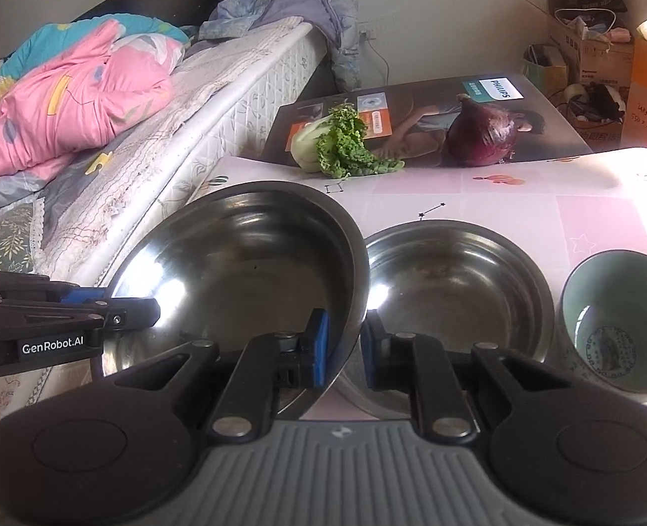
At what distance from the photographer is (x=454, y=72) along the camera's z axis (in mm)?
1496

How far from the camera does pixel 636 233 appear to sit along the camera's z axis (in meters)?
0.27

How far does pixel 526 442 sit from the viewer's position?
50 mm

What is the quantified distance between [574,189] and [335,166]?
0.980 ft

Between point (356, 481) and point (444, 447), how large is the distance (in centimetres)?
1.5

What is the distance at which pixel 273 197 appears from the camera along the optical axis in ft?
0.66

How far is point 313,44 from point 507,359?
1.48 m

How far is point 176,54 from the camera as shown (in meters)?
0.94

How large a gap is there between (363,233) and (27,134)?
28.02 inches

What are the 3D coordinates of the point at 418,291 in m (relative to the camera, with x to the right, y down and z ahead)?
(0.075, 0.023, 0.290)

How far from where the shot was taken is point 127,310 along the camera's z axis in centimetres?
17.3

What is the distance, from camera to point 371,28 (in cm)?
143.1

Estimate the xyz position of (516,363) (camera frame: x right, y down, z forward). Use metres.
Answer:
(0.045, 0.025, 0.079)

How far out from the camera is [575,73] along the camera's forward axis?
3.487 feet

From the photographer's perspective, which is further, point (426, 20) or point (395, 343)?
point (426, 20)

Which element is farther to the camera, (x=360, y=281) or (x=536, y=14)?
(x=536, y=14)

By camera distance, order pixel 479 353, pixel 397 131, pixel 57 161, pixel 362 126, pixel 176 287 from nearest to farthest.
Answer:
pixel 479 353 < pixel 176 287 < pixel 362 126 < pixel 397 131 < pixel 57 161

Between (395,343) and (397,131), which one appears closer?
(395,343)

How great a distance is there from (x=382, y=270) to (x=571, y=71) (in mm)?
1428

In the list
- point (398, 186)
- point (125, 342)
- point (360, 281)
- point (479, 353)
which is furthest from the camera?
point (398, 186)

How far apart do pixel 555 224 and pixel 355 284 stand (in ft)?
0.89

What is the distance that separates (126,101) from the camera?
644mm

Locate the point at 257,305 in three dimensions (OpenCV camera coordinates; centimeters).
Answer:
(-3.5, 2.3, 19.7)
